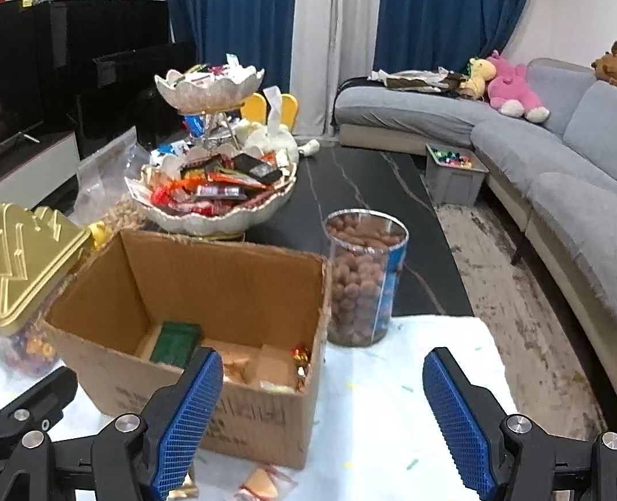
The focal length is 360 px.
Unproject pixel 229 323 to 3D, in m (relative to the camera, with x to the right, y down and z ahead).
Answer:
(-0.090, 0.084, 0.395)

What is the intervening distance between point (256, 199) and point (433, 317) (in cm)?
31.1

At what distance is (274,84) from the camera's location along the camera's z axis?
7.737 feet

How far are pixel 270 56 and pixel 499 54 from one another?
5.673 ft

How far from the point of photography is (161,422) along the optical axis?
7.7 cm

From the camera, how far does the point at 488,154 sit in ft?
4.76

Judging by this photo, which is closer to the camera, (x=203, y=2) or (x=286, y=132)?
(x=286, y=132)

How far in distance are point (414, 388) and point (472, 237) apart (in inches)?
48.05

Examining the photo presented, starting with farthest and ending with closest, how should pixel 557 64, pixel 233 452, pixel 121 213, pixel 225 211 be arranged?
pixel 557 64 > pixel 121 213 > pixel 225 211 > pixel 233 452

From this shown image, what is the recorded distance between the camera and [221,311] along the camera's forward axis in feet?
1.27

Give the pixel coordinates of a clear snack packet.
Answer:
[261, 486]

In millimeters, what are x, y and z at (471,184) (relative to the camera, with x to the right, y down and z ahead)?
(784, -324, 1574)

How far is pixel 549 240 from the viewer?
98.7cm

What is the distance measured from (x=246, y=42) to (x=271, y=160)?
6.881ft

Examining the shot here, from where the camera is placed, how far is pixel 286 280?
342mm

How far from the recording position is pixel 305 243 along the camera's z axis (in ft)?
2.04

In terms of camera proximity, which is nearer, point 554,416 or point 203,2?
point 554,416

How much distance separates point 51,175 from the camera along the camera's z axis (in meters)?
1.30
